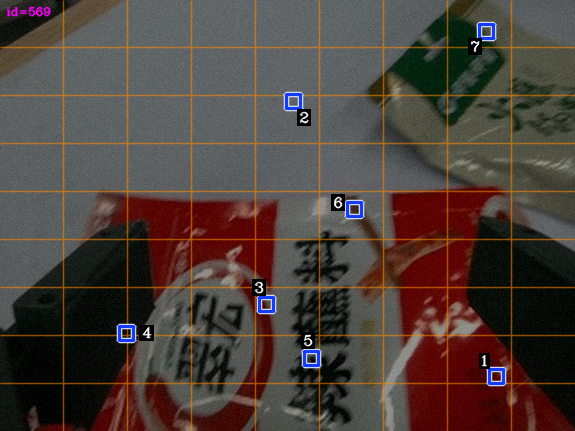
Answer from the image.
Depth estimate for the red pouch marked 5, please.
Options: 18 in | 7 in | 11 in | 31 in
7 in
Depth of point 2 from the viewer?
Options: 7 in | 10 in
10 in
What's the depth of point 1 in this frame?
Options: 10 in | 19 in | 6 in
6 in
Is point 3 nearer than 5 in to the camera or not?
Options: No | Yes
No
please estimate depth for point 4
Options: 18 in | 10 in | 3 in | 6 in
3 in
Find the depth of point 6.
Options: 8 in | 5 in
8 in
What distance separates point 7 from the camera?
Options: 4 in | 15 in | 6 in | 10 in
10 in
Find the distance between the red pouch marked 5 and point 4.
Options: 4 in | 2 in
4 in
